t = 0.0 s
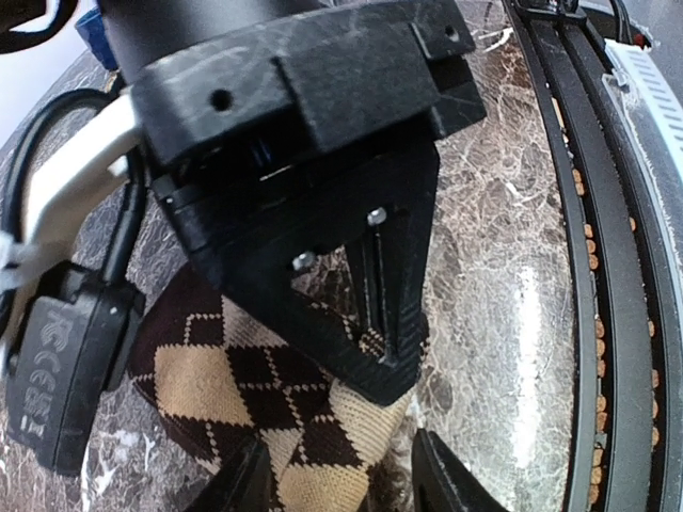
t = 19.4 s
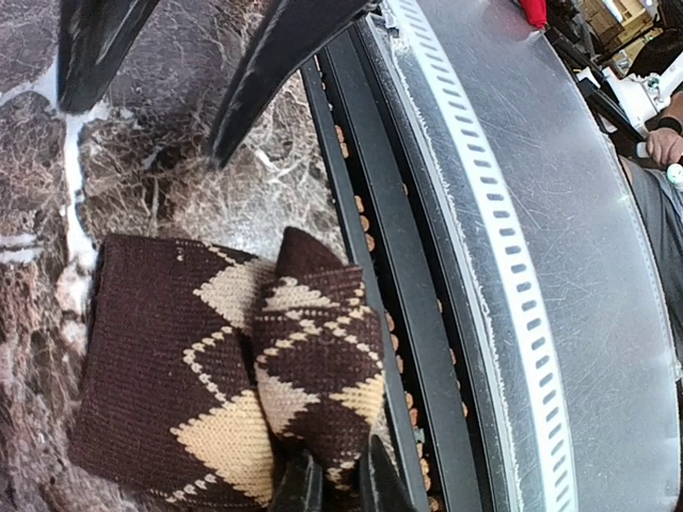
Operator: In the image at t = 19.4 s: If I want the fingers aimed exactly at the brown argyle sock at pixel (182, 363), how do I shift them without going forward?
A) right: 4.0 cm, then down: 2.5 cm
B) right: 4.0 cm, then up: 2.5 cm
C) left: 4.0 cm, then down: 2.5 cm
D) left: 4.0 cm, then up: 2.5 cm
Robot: D)
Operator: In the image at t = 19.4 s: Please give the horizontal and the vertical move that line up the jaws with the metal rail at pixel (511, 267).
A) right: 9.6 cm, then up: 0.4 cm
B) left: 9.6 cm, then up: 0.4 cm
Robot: A)
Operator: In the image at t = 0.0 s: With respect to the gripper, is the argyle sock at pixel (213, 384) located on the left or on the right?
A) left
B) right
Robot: A)
